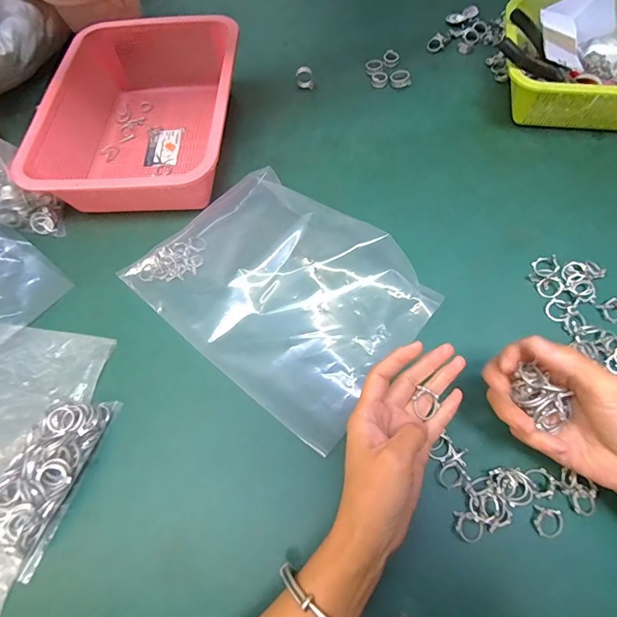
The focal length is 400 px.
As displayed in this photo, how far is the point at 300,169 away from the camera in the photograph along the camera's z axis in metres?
0.514

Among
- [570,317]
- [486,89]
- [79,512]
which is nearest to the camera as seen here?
[79,512]

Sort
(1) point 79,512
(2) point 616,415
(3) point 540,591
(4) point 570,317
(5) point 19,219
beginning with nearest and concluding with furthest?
(2) point 616,415, (3) point 540,591, (1) point 79,512, (4) point 570,317, (5) point 19,219

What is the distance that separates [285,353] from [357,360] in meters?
0.069

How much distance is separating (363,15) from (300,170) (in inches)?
13.49

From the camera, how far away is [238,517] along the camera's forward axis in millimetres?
326

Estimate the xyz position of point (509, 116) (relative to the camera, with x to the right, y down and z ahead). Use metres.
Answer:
(0.261, -0.248, 0.516)

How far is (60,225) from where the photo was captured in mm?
485

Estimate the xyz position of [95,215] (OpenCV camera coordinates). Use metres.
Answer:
(-0.263, -0.115, 0.493)

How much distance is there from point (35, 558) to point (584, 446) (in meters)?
0.424

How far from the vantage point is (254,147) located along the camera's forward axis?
0.535 metres

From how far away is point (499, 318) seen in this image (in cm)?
39.5

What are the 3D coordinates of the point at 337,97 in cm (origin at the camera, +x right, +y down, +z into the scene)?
(4.1, -29.9, 56.6)

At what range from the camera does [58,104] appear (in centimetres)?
47.5

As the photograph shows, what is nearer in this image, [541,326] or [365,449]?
[365,449]

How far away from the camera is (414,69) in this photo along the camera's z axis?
58.3cm

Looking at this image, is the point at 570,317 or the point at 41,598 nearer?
the point at 41,598

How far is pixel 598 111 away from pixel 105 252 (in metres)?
0.606

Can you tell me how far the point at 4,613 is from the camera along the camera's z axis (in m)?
0.304

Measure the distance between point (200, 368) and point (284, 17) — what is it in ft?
2.032

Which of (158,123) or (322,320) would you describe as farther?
(158,123)

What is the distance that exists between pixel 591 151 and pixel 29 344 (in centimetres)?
67.6

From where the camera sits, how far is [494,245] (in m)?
0.434
